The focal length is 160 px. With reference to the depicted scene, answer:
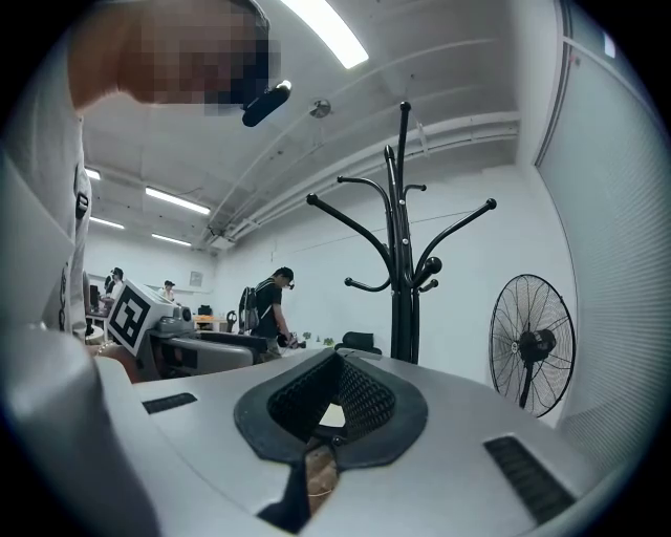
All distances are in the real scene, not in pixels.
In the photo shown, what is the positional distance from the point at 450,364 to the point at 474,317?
1.504 ft

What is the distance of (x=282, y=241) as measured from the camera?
110.48 inches

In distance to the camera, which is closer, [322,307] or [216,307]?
[322,307]

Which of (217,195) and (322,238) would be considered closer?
(322,238)

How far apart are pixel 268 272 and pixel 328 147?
2.351 m

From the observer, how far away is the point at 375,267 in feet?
5.543

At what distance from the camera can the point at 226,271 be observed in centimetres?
432.3

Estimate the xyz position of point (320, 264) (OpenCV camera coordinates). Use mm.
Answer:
(-239, -58, 2156)

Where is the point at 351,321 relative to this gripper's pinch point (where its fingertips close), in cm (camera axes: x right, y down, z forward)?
(16.4, 53.4, 161.3)

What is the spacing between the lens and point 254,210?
3203mm

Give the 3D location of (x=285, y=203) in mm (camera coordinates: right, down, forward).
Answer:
(-769, -962, 2181)

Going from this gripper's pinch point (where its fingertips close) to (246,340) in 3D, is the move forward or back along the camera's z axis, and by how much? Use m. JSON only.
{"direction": "forward", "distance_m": 0.104}

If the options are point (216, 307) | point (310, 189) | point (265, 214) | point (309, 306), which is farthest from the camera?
point (216, 307)

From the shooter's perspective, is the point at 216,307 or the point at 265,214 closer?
the point at 265,214

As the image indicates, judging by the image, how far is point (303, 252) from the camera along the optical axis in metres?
2.403

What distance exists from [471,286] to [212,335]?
1.642 meters

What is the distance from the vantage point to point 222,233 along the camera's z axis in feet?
11.472

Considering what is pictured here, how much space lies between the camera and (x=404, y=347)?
0.265 m

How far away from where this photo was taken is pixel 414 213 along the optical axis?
155.9 cm

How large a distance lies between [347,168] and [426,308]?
164.3 centimetres

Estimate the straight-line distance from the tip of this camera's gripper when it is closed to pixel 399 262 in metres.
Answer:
0.234

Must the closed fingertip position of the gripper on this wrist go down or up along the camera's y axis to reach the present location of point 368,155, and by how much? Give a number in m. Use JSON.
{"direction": "up", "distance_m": 1.180}

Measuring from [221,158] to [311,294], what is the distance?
2.825 m

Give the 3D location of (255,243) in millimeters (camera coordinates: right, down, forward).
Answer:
(-1935, -593, 3451)

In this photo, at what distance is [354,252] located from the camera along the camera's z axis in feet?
6.176

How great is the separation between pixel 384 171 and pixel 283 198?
4.689 feet

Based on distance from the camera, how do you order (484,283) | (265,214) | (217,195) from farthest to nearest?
1. (217,195)
2. (265,214)
3. (484,283)
